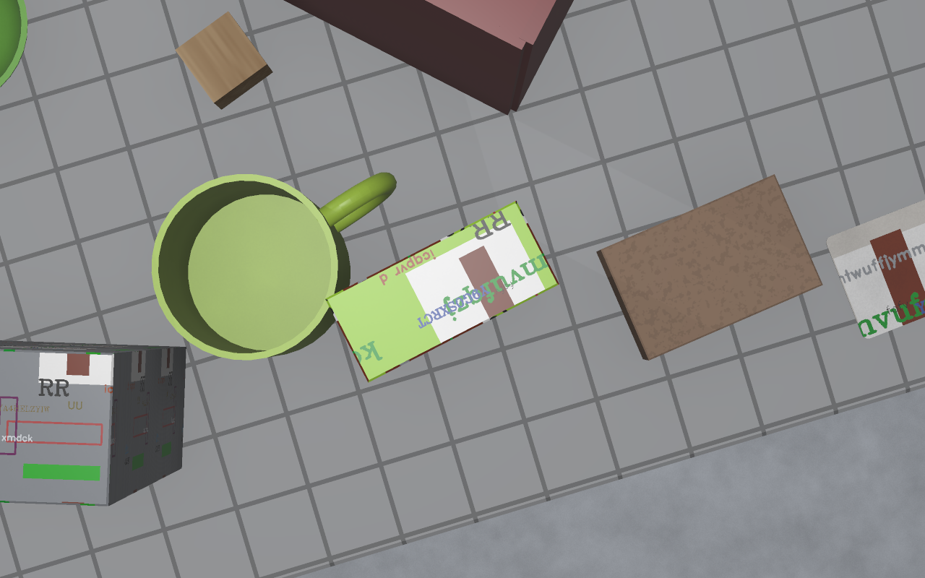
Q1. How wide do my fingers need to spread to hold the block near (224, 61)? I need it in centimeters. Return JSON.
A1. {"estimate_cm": 3.2}

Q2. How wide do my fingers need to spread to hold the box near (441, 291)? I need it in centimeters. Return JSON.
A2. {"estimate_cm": 3.8}

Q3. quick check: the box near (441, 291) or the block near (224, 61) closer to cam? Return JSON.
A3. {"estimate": "box"}

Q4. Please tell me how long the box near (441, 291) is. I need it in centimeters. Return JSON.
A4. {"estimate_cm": 8.6}

